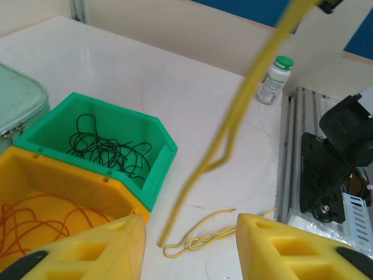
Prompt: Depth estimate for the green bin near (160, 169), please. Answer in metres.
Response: 0.333

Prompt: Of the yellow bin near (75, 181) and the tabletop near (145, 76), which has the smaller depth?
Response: yellow bin

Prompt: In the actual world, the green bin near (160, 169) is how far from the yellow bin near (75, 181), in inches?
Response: 4.4

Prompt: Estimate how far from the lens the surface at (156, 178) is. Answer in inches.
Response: 12.6

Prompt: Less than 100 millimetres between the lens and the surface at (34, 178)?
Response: no

